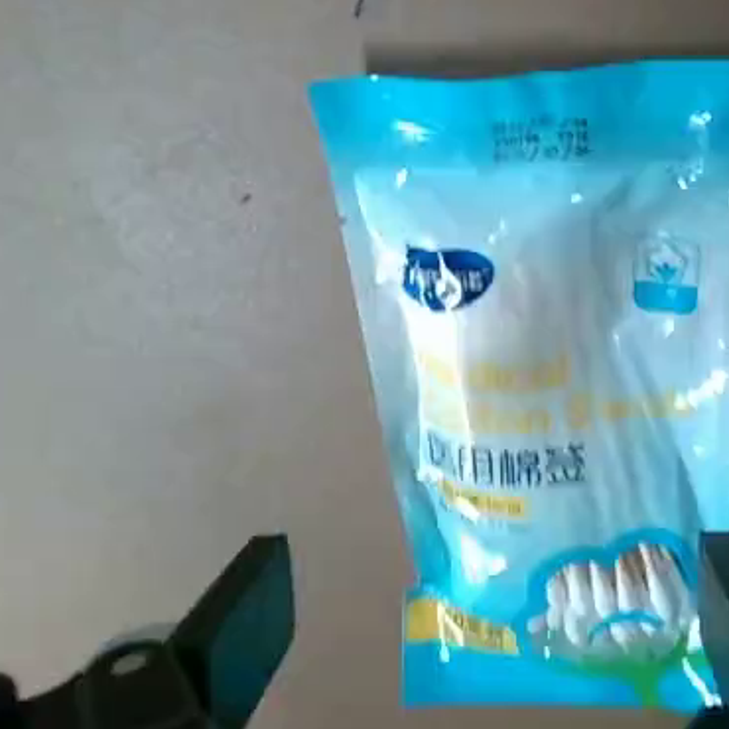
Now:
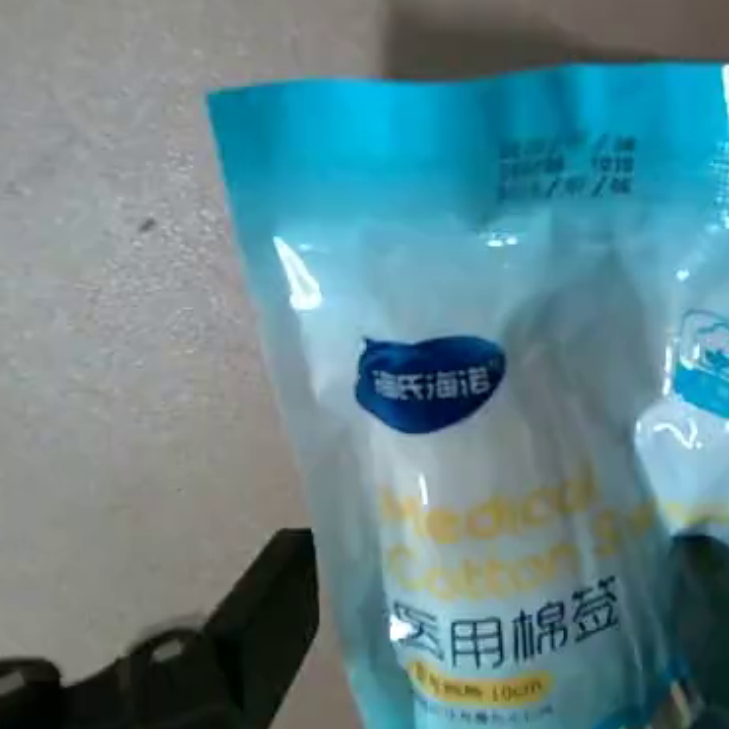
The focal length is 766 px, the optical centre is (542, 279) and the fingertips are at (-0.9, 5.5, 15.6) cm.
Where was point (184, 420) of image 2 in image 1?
[270, 342]
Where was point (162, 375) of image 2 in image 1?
[256, 307]
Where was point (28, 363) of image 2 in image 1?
[155, 298]
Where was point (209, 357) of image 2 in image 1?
[290, 293]
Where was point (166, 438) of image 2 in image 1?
[256, 356]
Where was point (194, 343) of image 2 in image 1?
[278, 283]
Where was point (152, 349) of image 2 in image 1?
[248, 287]
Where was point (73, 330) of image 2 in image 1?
[190, 273]
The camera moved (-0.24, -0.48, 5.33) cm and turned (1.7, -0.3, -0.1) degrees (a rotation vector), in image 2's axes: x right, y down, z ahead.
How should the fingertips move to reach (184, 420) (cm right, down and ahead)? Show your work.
Match in image 1: (270, 342)
Lens distortion: small
Corrected for the turn = (270, 342) rotated by (-1.7, 0.3, 0.1) degrees = (274, 364)
Disparity in x = 274 - 184 = 90 px
Pixels from centre = 274 - 542 = -268 px
Depth = (focal length · move right - pixels from centre · move ahead) / disparity = (766 · (-0.24) - (-268) · 5.33) / 90 = (-183.84 - (-1428.44)) / 90 = 1244.6 / 90 = 13.8 cm
Right of the camera = (x - centre x) · depth / focal length = (184 - 542) · 13.8 / 766 = -6.4 cm
Down from the camera = (y - centre y) · depth / focal length = (420 - 279) · 13.8 / 766 = 2.5 cm
From the fingertips = (right, down, depth) - fingertips = (-6.4, 2.5, 13.8) - (-0.9, 5.5, 15.6) = (-5.5, -3.0, -1.8) cm
Would the fingertips close on that exact spot? no
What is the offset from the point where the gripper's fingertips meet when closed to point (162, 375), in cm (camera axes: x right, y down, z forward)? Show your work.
Match in image 1: (256, 307)
Lens distortion: small
Corrected for the turn = (256, 307) rotated by (-1.7, 0.3, 0.1) degrees = (260, 329)
Disparity in x = 260 - 162 = 98 px
Pixels from centre = 260 - 542 = -282 px
Depth = (focal length · move right - pixels from centre · move ahead) / disparity = (766 · (-0.24) - (-282) · 5.33) / 98 = (-183.84 - (-1503.06)) / 98 = 1319.22 / 98 = 13.5 cm
Right of the camera = (x - centre x) · depth / focal length = (162 - 542) · 13.5 / 766 = -6.7 cm
Down from the camera = (y - centre y) · depth / focal length = (375 - 279) · 13.5 / 766 = 1.7 cm
From the fingertips = (right, down, depth) - fingertips = (-6.7, 1.7, 13.5) - (-0.9, 5.5, 15.6) = (-5.8, -3.8, -2.1) cm
Would the fingertips close on that exact spot? no
